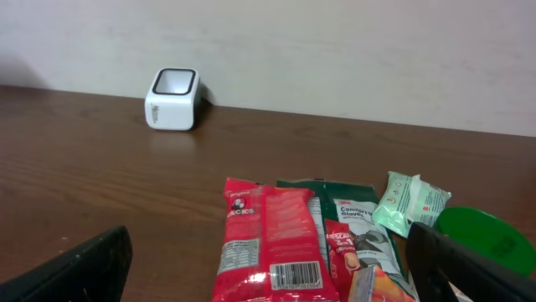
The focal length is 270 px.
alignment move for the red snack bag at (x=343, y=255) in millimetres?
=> The move is 76 mm to the right and 134 mm down.
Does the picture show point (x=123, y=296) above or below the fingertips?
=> Point (x=123, y=296) appears below the fingertips in the picture.
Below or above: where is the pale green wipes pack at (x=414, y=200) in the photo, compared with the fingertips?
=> The pale green wipes pack at (x=414, y=200) appears above the fingertips in the photo.
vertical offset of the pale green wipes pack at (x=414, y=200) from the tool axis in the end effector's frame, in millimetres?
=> The up/down offset of the pale green wipes pack at (x=414, y=200) from the tool axis, in the gripper's own frame, is 127 mm down.
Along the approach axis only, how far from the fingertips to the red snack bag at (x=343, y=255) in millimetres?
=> Still 128 mm.
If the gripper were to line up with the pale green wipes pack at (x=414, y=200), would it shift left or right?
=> Right, as far as I can tell.
